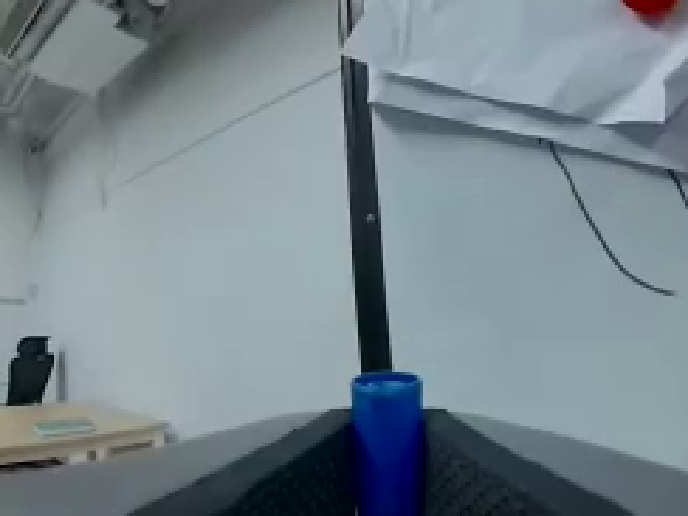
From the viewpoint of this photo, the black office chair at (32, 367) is 100.7 inches away.
